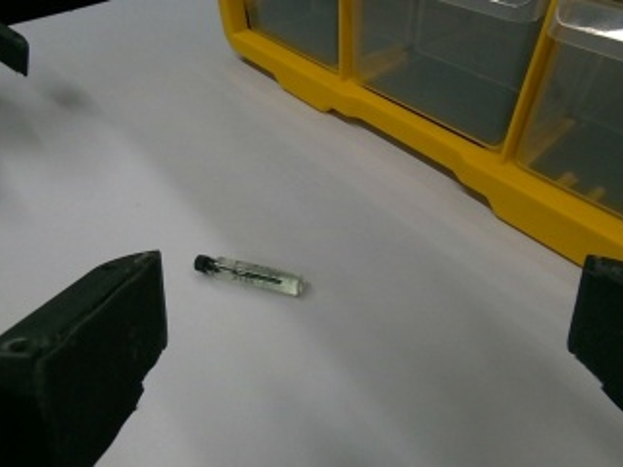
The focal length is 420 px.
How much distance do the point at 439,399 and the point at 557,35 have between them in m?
0.144

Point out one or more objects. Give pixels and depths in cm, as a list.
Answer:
- small vial [250,275]: 19.4 cm

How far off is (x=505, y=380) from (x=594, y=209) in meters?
0.089

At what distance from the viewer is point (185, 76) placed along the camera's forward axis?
1.150 ft

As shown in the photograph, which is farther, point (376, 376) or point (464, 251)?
point (464, 251)

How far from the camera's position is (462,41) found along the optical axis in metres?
0.200

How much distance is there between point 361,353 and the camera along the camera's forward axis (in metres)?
0.173

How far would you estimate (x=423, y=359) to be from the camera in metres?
0.169

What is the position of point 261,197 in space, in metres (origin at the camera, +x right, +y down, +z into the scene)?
(-0.028, -0.021, 0.243)

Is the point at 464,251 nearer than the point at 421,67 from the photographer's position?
Yes

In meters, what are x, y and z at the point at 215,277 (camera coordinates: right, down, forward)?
(-0.046, 0.021, 0.203)

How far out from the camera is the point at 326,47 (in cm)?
28.2

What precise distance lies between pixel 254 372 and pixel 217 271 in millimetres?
52

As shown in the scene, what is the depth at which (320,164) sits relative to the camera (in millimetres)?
259

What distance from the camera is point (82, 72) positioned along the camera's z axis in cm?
36.9

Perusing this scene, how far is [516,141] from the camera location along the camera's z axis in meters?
0.201

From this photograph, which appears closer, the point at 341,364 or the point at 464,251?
the point at 341,364

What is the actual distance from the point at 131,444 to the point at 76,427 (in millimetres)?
111
